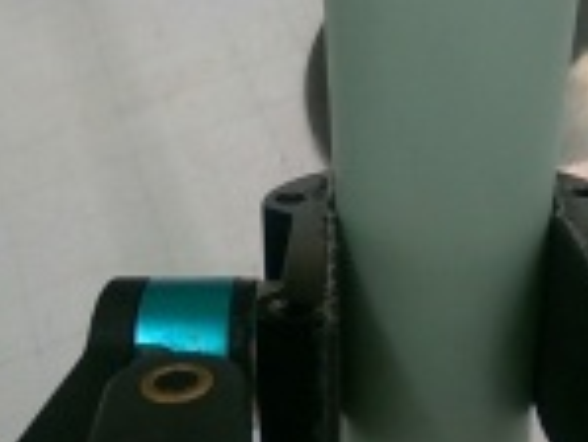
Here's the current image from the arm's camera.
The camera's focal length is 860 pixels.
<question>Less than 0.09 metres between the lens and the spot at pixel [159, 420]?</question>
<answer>yes</answer>
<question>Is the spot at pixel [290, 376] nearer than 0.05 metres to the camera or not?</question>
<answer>no</answer>
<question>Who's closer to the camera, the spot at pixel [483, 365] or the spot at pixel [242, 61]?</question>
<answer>spot at pixel [483, 365]</answer>
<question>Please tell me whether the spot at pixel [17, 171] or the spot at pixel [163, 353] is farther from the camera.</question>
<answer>spot at pixel [17, 171]</answer>
